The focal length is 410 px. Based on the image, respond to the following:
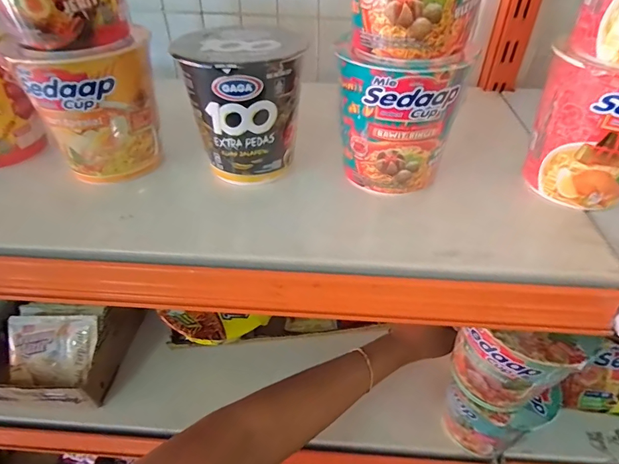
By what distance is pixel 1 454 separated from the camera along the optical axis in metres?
0.796

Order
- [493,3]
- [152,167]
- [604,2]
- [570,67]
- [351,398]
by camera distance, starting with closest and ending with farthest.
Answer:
[604,2]
[570,67]
[152,167]
[351,398]
[493,3]

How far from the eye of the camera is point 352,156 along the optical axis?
0.344 meters

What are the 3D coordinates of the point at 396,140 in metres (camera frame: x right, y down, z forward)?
(0.066, -0.069, 0.311)

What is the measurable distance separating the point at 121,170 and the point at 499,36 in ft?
1.497

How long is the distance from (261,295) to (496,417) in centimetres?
27.2

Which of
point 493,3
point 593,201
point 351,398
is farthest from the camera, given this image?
point 493,3

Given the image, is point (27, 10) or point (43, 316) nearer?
point (27, 10)

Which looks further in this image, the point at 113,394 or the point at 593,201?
the point at 113,394

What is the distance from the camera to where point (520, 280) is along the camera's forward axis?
0.950 feet

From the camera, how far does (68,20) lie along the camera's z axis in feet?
0.919

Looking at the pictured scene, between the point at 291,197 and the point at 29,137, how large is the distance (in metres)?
0.267

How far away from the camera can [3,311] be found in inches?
22.17

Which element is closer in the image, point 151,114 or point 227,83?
point 227,83

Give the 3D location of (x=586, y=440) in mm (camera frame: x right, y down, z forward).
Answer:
(331, 250, 492)

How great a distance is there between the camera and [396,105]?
0.289m

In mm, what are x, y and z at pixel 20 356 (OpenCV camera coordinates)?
(-370, 160, 528)

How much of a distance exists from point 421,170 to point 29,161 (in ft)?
1.229

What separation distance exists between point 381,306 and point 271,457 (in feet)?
0.637

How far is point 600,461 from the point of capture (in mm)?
476

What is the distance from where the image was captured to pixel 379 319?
294 mm

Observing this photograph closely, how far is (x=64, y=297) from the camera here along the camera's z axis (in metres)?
0.322

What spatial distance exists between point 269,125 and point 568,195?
0.806ft
